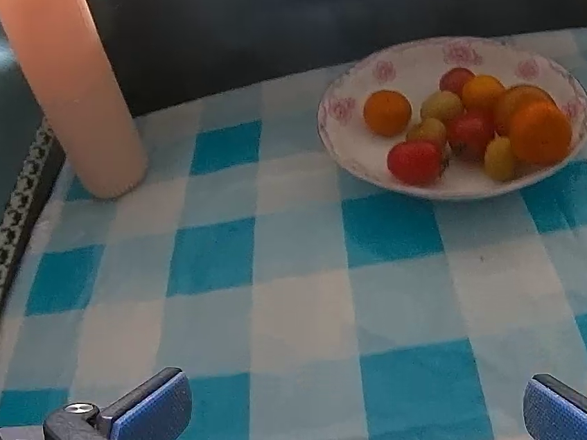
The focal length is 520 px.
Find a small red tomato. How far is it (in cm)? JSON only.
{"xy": [414, 161], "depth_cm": 30.2}
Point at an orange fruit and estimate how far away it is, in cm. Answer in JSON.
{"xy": [387, 111], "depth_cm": 33.8}
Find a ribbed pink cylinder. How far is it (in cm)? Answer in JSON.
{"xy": [41, 5], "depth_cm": 24.6}
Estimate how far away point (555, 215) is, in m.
0.293
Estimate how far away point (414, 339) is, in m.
0.255
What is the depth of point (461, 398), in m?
0.230
